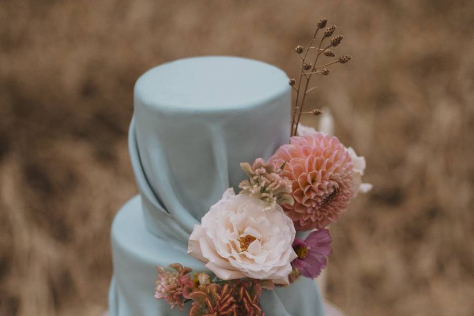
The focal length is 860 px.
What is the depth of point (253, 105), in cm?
80.6
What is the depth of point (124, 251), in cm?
87.6
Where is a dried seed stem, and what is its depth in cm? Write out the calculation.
Position in the image: (300, 79)
Opposite edges: (290, 135), (316, 28)
Apparent span = √((316 − 290)² + (135 − 28)²) = 110 px
Actual span ≈ 10.2 cm
Distance = focal length × actual span ÷ apparent span = 860 × 10.2 ÷ 110 = 79.7 cm
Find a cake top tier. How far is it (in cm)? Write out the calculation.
Position in the image: (202, 133)
Opposite edges: (144, 213), (258, 62)
Apparent span = √((258 − 144)² + (213 − 62)²) = 189 px
Actual span ≈ 18.3 cm
Distance = focal length × actual span ÷ apparent span = 860 × 18.3 ÷ 189 = 83.3 cm
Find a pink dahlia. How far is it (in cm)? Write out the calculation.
Position in the image: (316, 179)
Opposite edges: (312, 134), (320, 227)
Apparent span = √((320 − 312)² + (227 − 134)²) = 93 px
Actual span ≈ 8.9 cm
Distance = focal length × actual span ÷ apparent span = 860 × 8.9 ÷ 93 = 82.3 cm
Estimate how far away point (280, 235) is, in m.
0.77
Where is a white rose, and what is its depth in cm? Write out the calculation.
Position in the image: (245, 239)
Opposite edges: (194, 227), (295, 253)
Apparent span = √((295 − 194)² + (253 − 227)²) = 104 px
Actual span ≈ 9.3 cm
Distance = focal length × actual span ÷ apparent span = 860 × 9.3 ÷ 104 = 76.9 cm
